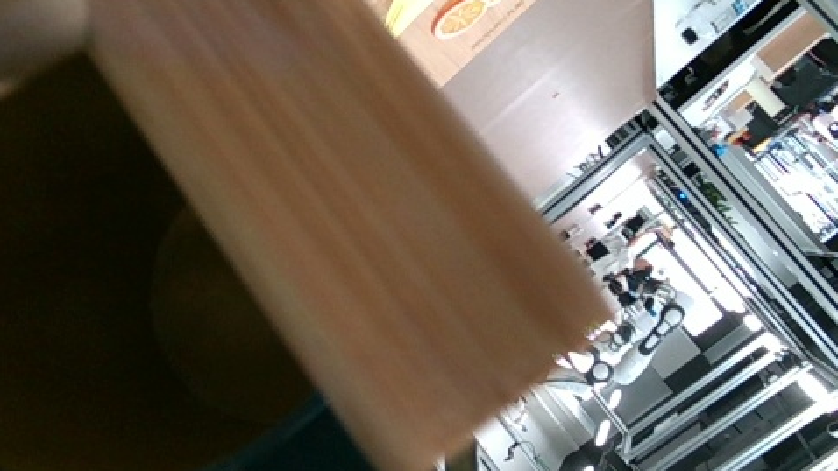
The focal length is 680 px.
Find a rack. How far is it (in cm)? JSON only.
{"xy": [325, 188], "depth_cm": 7.0}
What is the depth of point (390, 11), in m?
0.53
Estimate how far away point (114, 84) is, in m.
0.07
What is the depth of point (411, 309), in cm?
6.7
